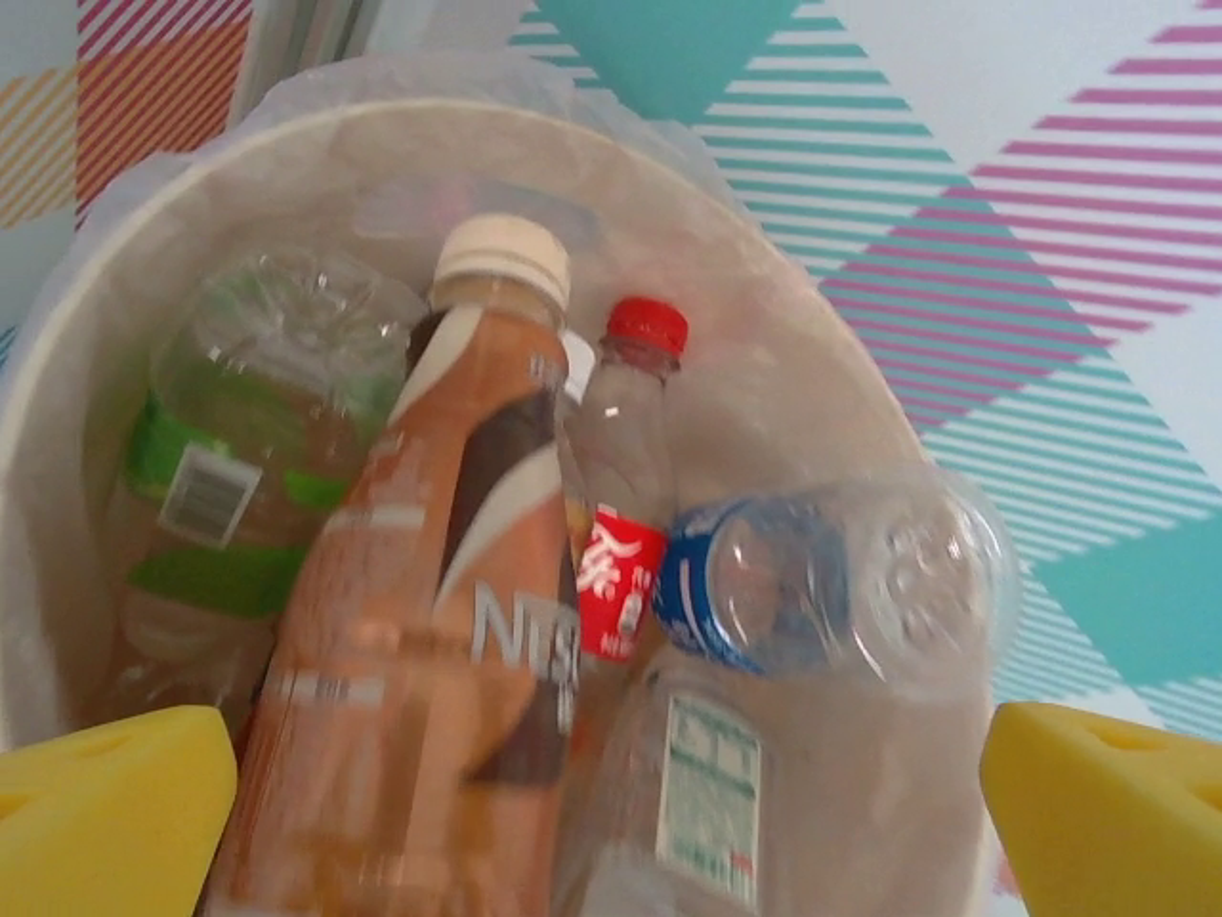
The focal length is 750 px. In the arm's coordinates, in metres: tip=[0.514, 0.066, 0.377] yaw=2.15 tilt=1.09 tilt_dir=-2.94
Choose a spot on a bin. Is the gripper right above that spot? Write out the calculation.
Bin: pixel (764, 325)
Spot straight below the gripper: (471, 776)
Gap right in the image ≈ 0.115 m
Gap up in the image ≈ 0.160 m
Image right, in the arm's axes = (cos(yaw), sin(yaw)) = (cos(2.15), sin(2.15)) = (-0.547, 0.837)
Image up, in the arm's axes = (-sin(yaw), cos(yaw)) = (-0.837, -0.547)
Move = gap right × image right + gap up × image up = 0.115 × (-0.547, 0.837) + 0.160 × (-0.837, -0.547) = (-0.197, 0.009) m
New position = tip + move = (0.514, 0.066) + (-0.197, 0.009) = (0.317, 0.075) m
Distance to move = √((-0.197)² + 0.009²) = 0.197 m
Lined up (within 0.02 m)? 0.197 ≥ 0.02, so no
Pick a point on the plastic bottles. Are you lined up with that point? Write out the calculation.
Plastic bottles: pixel (459, 631)
Spot straight below the gripper: (471, 776)
Gap right in the image ≈ -0.004 m
Gap up in the image ≈ 0.023 m
Image right, in the arm's axes = (cos(yaw), sin(yaw)) = (cos(2.15), sin(2.15)) = (-0.547, 0.837)
Image up, in the arm's axes = (-sin(yaw), cos(yaw)) = (-0.837, -0.547)
Move = gap right × image right + gap up × image up = -0.004 × (-0.547, 0.837) + 0.023 × (-0.837, -0.547) = (-0.017, -0.016) m
New position = tip + move = (0.514, 0.066) + (-0.017, -0.016) = (0.497, 0.050) m
Distance to move = √((-0.017)² + (-0.016)²) = 0.023 m
Lined up (within 0.02 m)? 0.023 ≥ 0.02, so no
